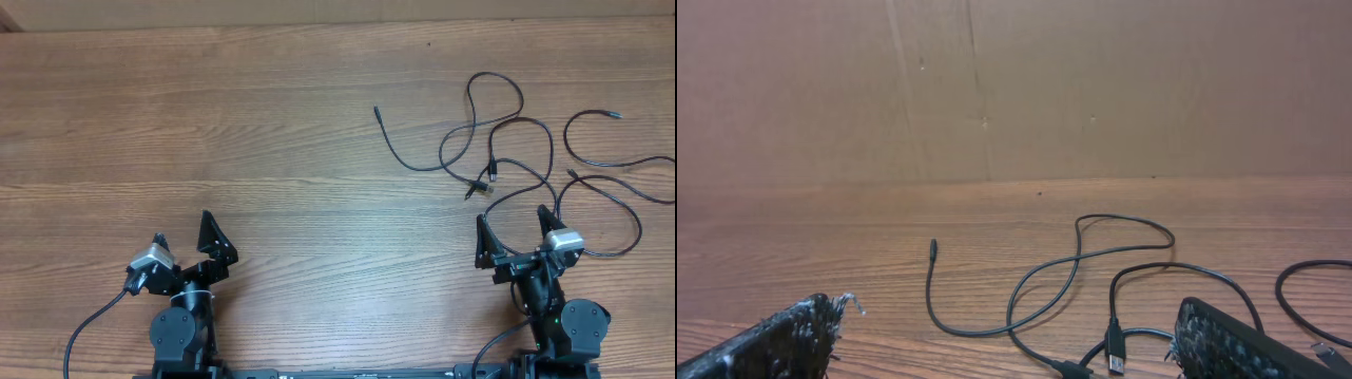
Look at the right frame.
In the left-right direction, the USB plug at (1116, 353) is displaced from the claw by 8.6 cm to the right.
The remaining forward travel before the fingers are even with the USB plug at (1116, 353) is 12.8 cm.
